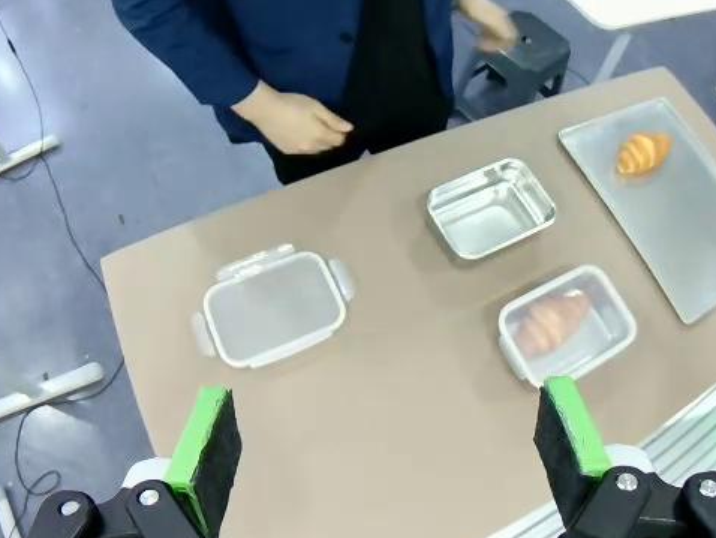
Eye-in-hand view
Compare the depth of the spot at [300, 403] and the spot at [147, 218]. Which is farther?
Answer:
the spot at [147, 218]
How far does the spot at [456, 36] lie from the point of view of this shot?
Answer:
about 2.24 m
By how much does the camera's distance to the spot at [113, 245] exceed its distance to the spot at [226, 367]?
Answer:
about 1.05 m
